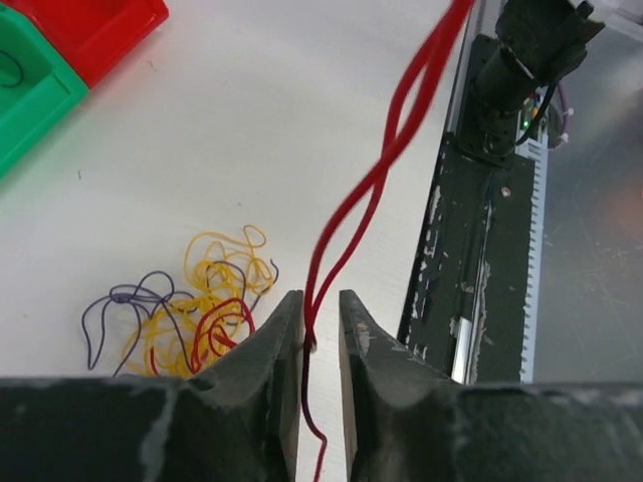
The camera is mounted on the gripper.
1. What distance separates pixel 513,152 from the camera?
It's about 49.7 cm away.
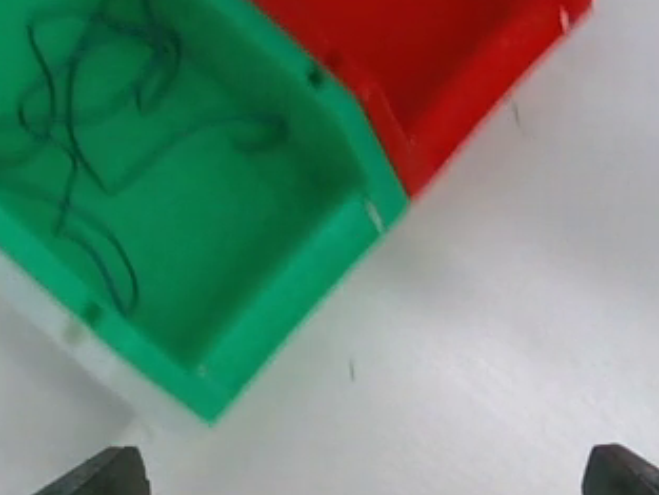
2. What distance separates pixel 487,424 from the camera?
It's about 39.4 cm away.
